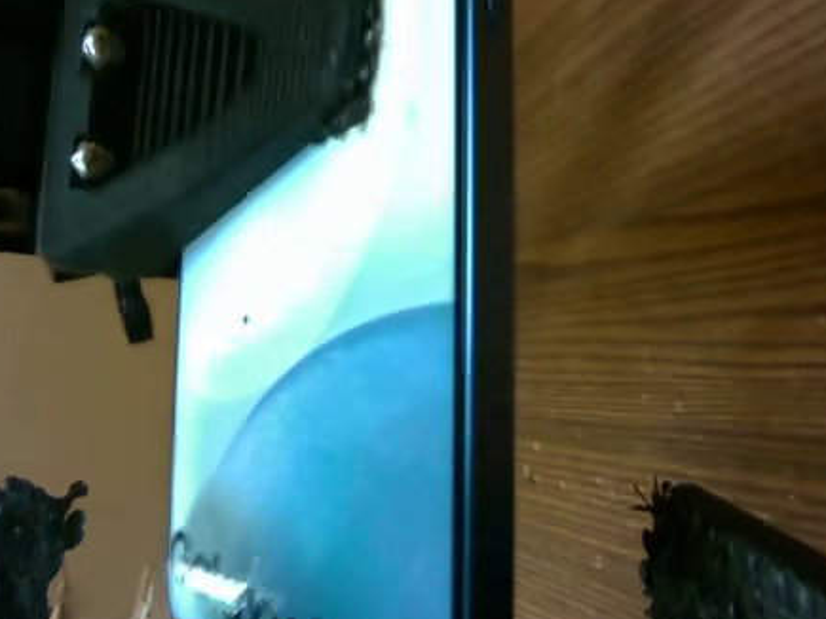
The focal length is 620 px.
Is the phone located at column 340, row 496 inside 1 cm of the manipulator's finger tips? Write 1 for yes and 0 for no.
0
